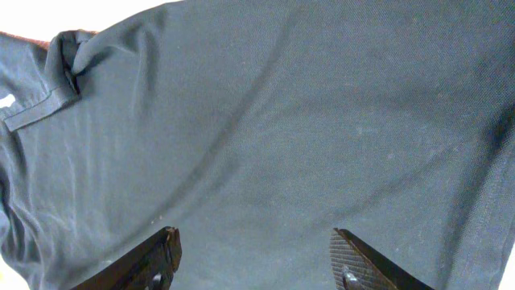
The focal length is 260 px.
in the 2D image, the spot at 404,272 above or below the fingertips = below
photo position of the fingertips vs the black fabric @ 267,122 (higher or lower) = lower
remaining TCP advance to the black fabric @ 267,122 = 12 centimeters
